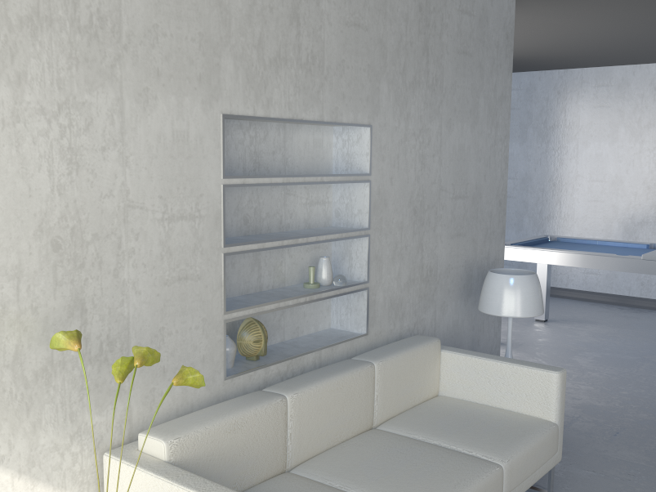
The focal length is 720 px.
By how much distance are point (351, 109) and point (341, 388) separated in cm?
121

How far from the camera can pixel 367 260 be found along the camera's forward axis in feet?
11.2

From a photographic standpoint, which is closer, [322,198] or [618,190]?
[322,198]

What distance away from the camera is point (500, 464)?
110 inches

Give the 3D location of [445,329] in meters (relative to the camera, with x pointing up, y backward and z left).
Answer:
(-0.47, -4.06, -0.66)

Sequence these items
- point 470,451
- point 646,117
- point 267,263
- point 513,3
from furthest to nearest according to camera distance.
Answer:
point 646,117
point 513,3
point 267,263
point 470,451

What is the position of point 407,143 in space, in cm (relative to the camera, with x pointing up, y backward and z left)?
(51, -358, -39)

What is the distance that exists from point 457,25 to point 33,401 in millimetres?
2857

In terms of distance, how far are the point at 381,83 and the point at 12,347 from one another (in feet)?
6.66

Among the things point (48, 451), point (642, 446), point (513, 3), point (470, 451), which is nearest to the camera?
point (48, 451)

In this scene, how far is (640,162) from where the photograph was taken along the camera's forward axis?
7.42 meters

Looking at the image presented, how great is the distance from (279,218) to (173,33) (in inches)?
40.7

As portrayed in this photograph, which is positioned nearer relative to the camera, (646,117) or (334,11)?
(334,11)

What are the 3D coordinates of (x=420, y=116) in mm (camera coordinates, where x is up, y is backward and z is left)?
(652, -3655, -465)

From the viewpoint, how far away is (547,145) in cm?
802

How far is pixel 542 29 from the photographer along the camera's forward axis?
548 cm

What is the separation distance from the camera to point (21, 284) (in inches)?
81.1

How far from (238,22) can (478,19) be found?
1891mm

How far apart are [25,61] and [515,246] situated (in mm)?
4542

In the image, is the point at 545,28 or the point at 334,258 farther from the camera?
the point at 545,28

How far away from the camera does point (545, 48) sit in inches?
252

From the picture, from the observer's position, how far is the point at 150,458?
2238 mm

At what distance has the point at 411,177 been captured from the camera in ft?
11.9
